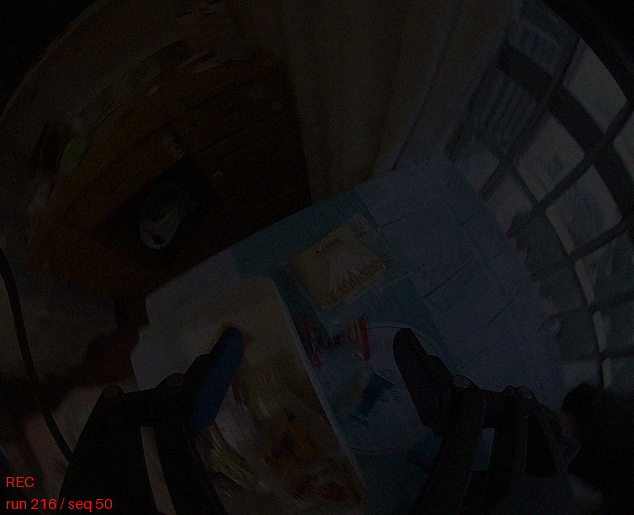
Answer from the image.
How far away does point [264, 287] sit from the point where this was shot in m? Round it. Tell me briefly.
Point [264, 287] appears at a camera distance of 0.29m.
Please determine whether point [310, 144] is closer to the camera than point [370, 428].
Nope.
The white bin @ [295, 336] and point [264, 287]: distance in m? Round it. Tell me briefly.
The distance from the white bin @ [295, 336] to point [264, 287] is 0.07m.
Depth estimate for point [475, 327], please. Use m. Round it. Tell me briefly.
Looking through the camera, point [475, 327] is about 0.31m away.
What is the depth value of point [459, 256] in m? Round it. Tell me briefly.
Point [459, 256] lies at roughly 0.35m from the camera.
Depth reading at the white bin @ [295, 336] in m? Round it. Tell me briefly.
The distance between the lens and the white bin @ [295, 336] is 0.25m.
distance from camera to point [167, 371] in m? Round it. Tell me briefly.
From the viewpoint of this photo, point [167, 371] is 0.32m away.
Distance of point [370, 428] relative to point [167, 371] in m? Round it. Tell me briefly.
In the real scene, point [167, 371] and point [370, 428] are separated by 0.33m, point to point.
